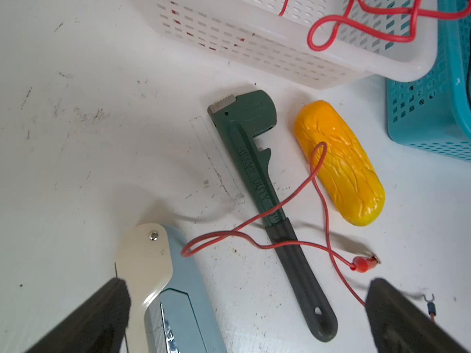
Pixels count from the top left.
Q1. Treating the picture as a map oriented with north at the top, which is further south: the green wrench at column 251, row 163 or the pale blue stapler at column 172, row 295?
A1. The pale blue stapler

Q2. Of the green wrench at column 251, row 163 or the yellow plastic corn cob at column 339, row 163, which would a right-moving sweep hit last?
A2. The yellow plastic corn cob

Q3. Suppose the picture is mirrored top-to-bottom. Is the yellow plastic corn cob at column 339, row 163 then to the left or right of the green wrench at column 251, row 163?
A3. Right

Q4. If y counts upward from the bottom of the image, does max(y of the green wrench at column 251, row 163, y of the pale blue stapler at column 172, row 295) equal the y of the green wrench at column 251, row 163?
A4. Yes

